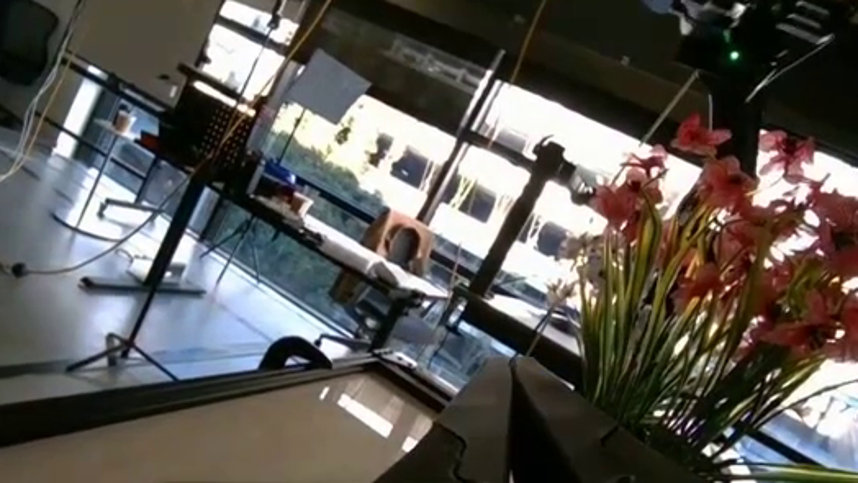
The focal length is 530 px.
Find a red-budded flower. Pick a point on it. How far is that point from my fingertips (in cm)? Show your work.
Where the fingertips would meet: pixel (496, 383), depth ≈ 11.0 cm
Red-budded flower: pixel (698, 139), depth ≈ 31.9 cm
Ahead = object depth - fingertip depth = 31.9 - 11.0 = 20.9 cm
Right of the fingertips ≈ 14.2 cm
Down from the fingertips ≈ -11.0 cm
Straight-line distance = √(ahead² + right² + down²) = √(20.9² + 14.2² + (-11.0)²) = 27.6 cm
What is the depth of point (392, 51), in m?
3.643
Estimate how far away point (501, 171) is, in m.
3.519
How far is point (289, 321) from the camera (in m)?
3.491
